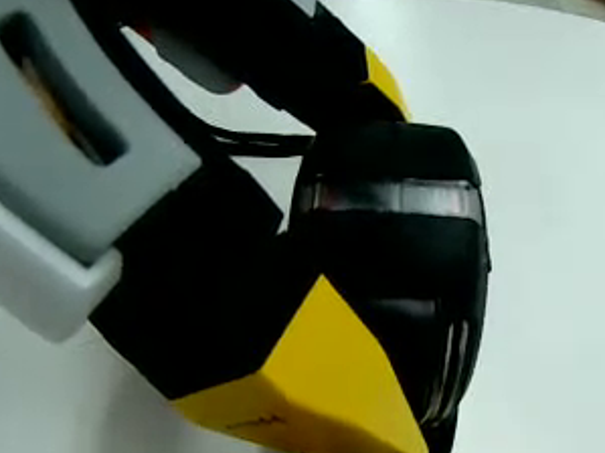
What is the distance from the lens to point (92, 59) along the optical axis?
1.85 inches

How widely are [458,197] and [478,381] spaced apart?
86 millimetres

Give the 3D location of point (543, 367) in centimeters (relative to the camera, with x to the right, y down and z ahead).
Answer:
(8.7, 5.1, 13.3)

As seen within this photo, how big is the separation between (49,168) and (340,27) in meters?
0.098

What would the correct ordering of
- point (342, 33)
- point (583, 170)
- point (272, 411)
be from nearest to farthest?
point (272, 411) < point (342, 33) < point (583, 170)

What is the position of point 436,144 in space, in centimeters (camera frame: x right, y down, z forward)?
(2.9, -1.9, 9.0)

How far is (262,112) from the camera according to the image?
0.270m

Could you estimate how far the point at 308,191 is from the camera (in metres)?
0.087

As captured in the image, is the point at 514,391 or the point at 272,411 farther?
the point at 514,391

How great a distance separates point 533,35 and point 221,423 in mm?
450

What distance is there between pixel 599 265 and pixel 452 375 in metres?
0.137

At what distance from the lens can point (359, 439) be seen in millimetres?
59

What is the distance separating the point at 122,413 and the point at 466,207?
0.139m

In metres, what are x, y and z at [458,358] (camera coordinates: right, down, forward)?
(0.029, 0.025, 0.075)

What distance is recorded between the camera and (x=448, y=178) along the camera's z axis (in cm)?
8.3

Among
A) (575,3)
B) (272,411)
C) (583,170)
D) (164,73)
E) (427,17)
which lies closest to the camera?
(272,411)

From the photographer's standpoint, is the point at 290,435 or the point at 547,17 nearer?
the point at 290,435

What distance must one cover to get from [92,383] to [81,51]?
144mm

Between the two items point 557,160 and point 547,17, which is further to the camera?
point 547,17

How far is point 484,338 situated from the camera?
0.475ft

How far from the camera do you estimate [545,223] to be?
0.182 metres

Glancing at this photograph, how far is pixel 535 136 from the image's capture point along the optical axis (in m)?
0.232

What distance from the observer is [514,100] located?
0.265 m
